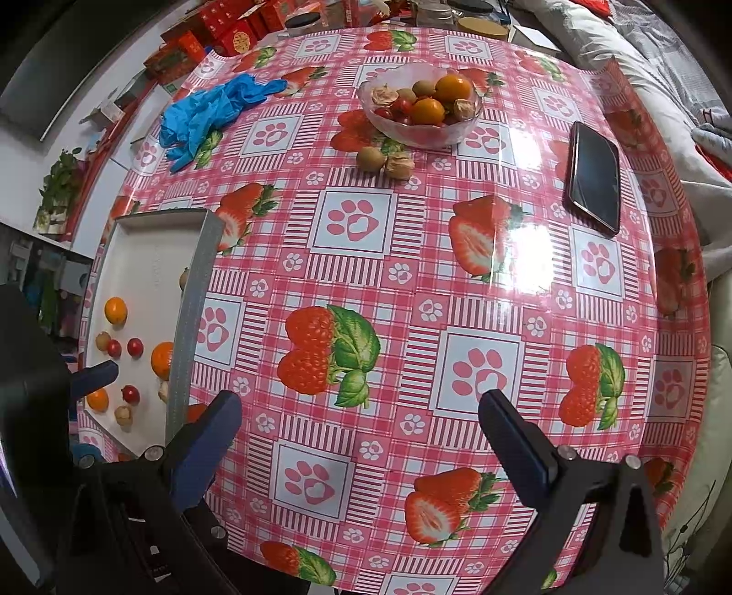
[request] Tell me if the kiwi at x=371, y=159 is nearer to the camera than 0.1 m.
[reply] No.
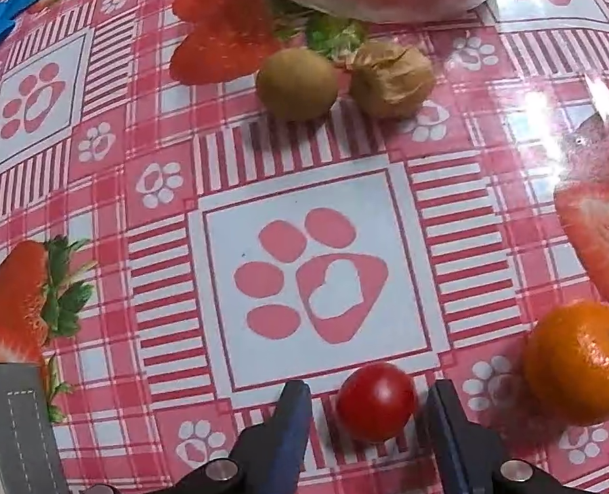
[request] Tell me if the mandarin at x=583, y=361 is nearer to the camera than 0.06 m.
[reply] No.
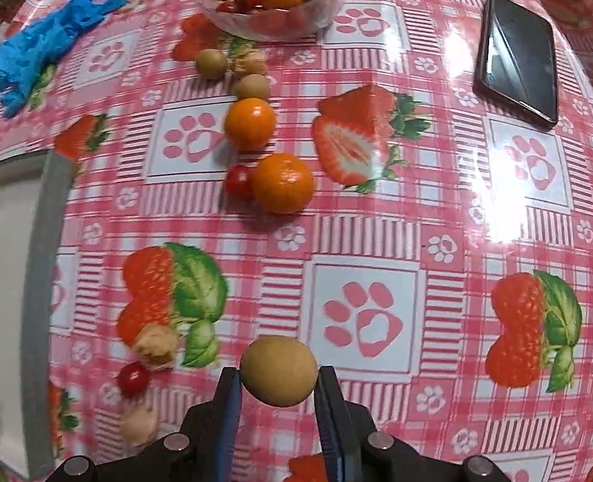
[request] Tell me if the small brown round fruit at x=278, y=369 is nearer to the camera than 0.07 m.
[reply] No.
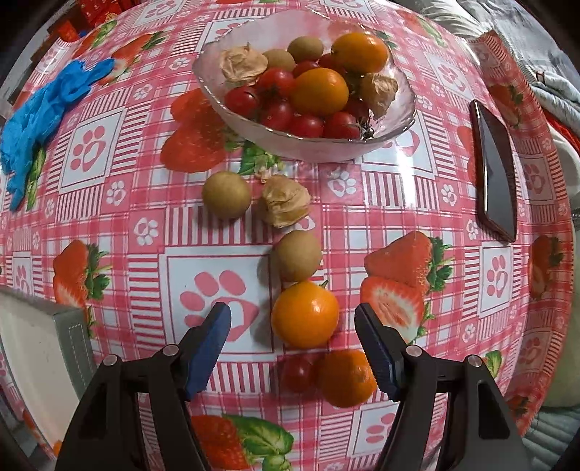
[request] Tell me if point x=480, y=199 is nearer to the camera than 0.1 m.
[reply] No.
